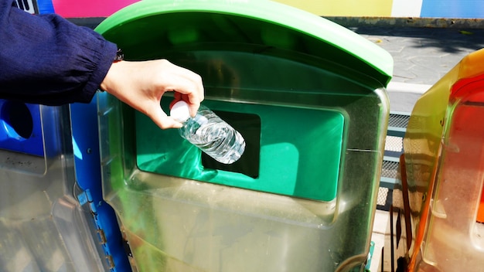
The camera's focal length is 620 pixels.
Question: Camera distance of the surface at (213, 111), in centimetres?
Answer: 87 cm

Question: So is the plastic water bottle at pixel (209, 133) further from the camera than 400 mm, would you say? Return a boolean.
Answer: true

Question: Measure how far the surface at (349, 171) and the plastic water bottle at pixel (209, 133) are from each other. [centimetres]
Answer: 24 cm

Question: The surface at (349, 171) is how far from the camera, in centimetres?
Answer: 79 cm

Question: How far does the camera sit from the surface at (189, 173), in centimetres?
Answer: 90 cm

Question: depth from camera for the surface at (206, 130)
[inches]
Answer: 37 in

